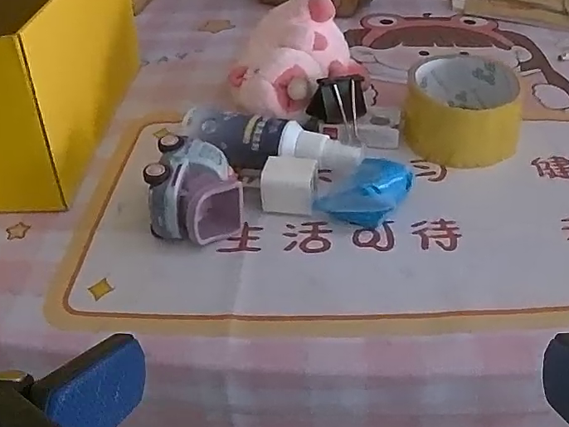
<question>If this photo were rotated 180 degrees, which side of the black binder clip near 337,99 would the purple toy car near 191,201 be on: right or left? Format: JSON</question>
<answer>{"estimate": "right"}</answer>
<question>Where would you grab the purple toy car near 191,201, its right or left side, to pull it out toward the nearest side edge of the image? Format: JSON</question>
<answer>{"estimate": "left"}</answer>
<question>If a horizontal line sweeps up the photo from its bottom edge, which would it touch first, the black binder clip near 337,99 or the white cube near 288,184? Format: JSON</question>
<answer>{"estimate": "the white cube"}</answer>
